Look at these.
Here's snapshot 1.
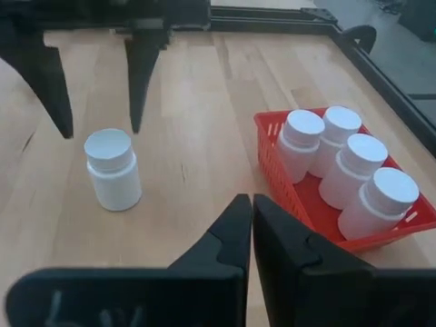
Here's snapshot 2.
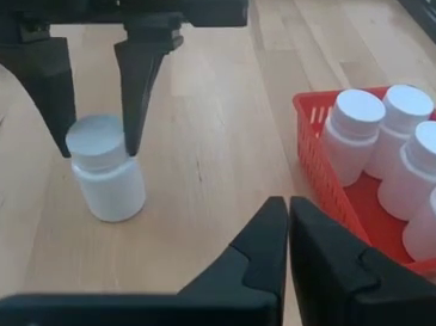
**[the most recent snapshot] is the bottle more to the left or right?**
left

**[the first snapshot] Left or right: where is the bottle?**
left

